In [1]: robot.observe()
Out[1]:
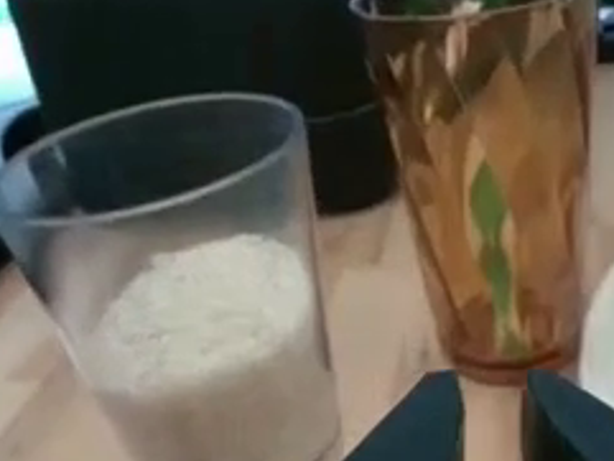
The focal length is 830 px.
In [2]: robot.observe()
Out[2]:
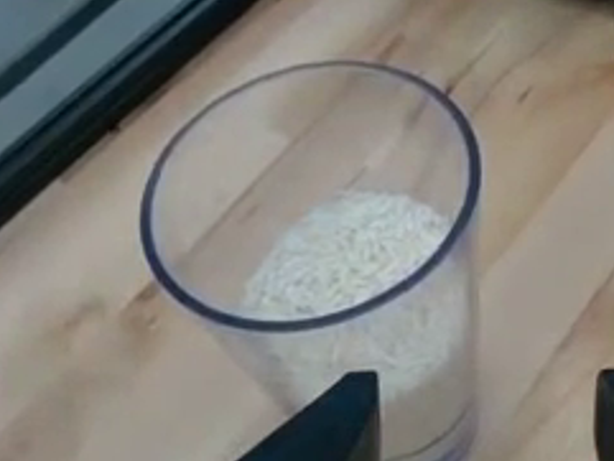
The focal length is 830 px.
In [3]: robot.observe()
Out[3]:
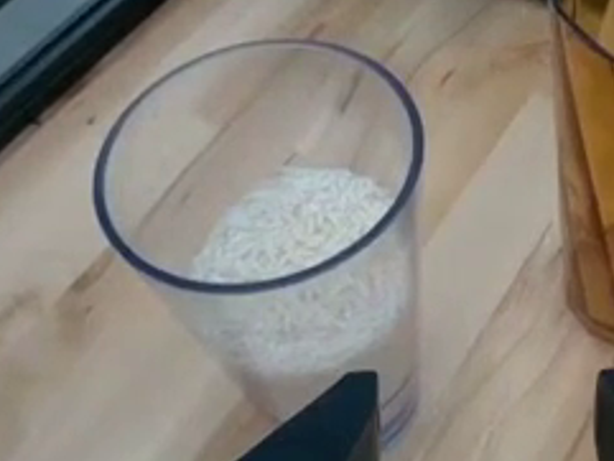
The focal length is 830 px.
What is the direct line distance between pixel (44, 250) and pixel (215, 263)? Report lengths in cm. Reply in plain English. Going straight from pixel (44, 250) to pixel (215, 263) covers 17.1 cm.
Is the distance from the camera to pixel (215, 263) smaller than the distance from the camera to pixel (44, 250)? Yep.
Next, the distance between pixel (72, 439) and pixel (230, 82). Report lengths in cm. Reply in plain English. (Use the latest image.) Taking depth into account, pixel (72, 439) and pixel (230, 82) are 17.9 cm apart.
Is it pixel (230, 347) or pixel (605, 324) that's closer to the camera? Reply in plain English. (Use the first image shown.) Comparing pixel (230, 347) with pixel (605, 324), the nearer to the camera is pixel (230, 347).
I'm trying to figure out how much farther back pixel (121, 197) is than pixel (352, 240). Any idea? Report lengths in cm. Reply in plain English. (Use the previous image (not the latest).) From the camera, pixel (121, 197) is more distant than pixel (352, 240) by 17.7 cm.
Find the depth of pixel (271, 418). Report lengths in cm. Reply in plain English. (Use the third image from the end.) From where the picture was taken, pixel (271, 418) is about 24.0 cm away.
